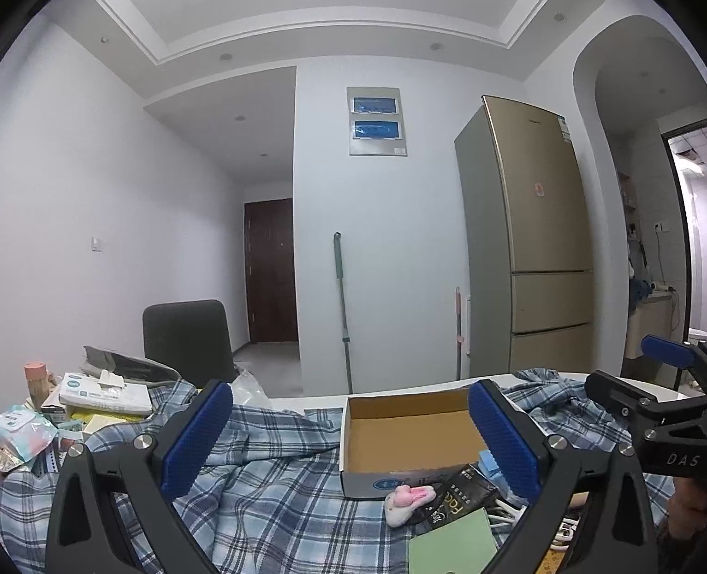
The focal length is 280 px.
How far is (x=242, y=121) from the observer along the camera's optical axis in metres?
2.176

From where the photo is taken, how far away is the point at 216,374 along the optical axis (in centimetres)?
99.5

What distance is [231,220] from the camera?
3609mm

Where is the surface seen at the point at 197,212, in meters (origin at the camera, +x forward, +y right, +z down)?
(2.628, -1.663, -0.814)

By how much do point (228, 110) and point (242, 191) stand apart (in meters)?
2.177

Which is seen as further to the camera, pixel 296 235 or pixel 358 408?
pixel 296 235

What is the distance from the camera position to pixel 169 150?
1.966 m

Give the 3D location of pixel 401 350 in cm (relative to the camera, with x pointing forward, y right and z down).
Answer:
(149.4, 26.0, 34.3)

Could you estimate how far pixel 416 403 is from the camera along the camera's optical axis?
409 millimetres

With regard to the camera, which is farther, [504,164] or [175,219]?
[175,219]

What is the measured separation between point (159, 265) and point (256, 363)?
1.708 m

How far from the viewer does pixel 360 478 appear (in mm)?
228

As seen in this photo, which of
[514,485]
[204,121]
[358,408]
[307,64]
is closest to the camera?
[514,485]

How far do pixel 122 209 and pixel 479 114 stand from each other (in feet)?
7.388

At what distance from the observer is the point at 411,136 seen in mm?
1474

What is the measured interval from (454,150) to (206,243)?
2.669m

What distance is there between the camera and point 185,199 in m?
2.358
